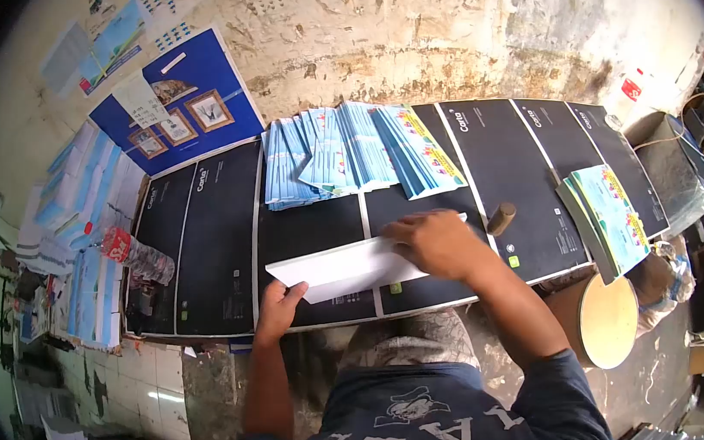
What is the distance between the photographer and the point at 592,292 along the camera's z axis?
61.3 cm

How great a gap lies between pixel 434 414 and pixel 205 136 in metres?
0.97

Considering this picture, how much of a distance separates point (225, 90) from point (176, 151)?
349mm

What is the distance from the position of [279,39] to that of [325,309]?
67.2 cm

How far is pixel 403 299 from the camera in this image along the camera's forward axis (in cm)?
54.7

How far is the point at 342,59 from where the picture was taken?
0.63 metres

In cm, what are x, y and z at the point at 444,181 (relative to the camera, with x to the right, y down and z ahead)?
(21.7, -9.1, 59.3)

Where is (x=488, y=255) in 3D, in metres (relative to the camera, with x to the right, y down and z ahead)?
(0.165, 0.042, 0.289)

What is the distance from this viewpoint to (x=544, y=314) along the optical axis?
258 mm

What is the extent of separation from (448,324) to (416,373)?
0.14 meters

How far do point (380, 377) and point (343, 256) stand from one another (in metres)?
0.28

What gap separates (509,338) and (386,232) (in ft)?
0.73

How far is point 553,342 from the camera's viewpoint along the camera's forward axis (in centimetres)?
23.6

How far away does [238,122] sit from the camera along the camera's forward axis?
30.23 inches

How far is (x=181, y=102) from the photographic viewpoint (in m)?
0.64

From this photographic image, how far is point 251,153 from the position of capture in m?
0.81

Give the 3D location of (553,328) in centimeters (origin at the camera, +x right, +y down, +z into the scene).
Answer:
(26.1, 13.7, 24.8)

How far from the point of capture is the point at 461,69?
2.203 ft
